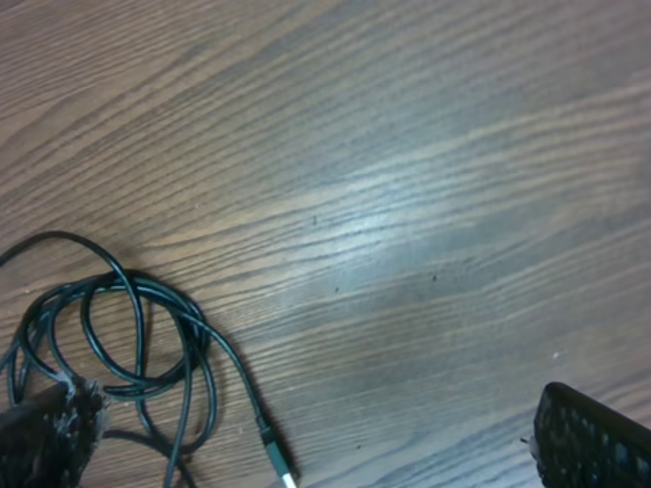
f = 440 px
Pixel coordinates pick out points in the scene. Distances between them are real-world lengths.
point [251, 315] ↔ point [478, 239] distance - 0.148 metres.
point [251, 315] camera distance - 0.281 metres.
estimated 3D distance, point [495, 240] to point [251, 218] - 0.152 metres.
